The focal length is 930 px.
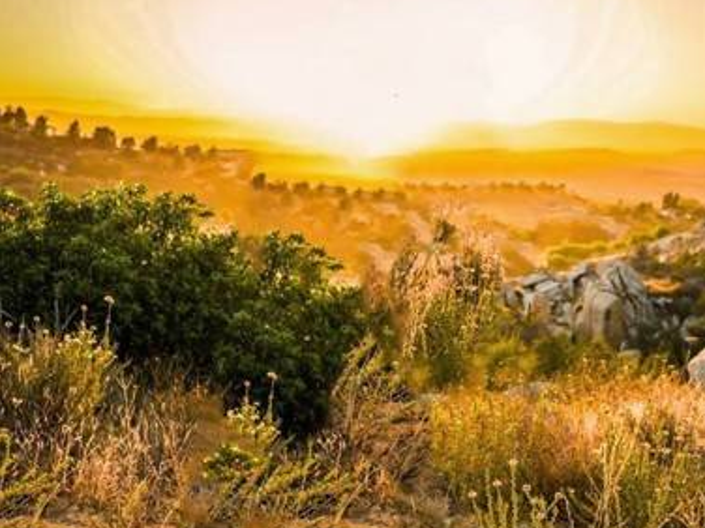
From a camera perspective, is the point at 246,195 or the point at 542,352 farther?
the point at 246,195

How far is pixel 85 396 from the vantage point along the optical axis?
7.19 meters

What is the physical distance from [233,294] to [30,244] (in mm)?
2011

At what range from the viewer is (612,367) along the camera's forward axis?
12.6 m

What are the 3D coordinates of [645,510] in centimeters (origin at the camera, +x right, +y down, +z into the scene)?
(187, 158, 581)

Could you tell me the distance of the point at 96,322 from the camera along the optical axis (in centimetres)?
918

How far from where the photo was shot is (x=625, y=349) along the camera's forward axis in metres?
16.2

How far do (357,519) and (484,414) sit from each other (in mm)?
1301

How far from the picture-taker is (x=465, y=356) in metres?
11.1

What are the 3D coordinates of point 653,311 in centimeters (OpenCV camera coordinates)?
(581, 93, 1761)

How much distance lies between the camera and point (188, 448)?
7.59 m

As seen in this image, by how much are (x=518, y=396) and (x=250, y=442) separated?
2.89 m

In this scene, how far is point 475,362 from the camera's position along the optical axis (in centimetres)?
1092

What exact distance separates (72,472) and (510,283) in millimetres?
15270

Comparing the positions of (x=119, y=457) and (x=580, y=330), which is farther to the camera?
(x=580, y=330)

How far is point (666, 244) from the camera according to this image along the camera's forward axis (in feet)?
107

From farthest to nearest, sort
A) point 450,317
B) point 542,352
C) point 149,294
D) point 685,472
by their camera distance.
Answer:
point 542,352
point 450,317
point 149,294
point 685,472

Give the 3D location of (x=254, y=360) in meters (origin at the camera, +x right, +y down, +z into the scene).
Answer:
(-0.88, 0.87, 8.53)

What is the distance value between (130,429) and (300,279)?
3.49 metres

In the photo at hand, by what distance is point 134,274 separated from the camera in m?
8.97

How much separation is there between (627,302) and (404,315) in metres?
7.34

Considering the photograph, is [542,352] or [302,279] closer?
[302,279]

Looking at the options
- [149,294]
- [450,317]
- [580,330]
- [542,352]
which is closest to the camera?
[149,294]
